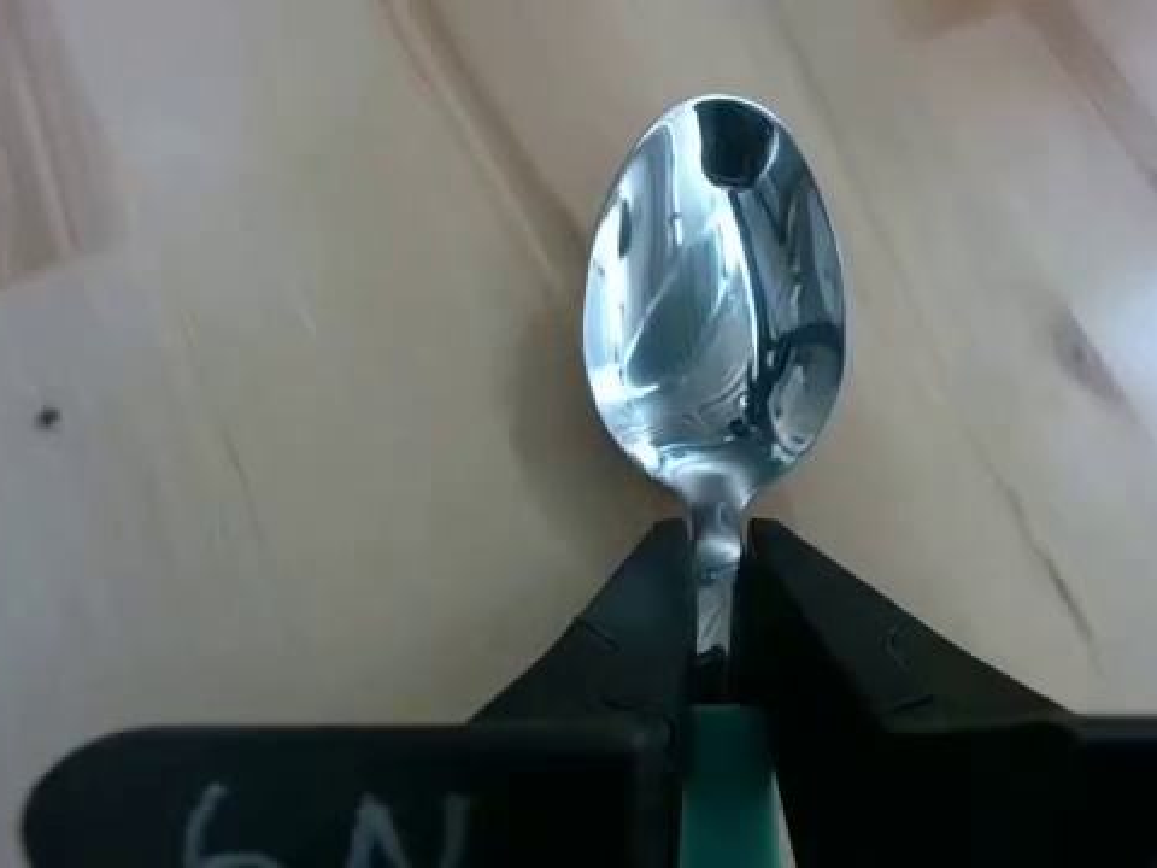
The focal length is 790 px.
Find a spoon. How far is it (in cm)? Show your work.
Position in the image: (714, 305)
Edges: (714, 97), (714, 647)
Size in pixels = 647 − 97 = 550 px
Actual size ≈ 7.5 cm
Distance = focal length × actual size / size in pixels = 790 × 7.5 / 550 = 10.8 cm
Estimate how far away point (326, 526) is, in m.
0.109
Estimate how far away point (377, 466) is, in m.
0.113
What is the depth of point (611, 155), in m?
0.132
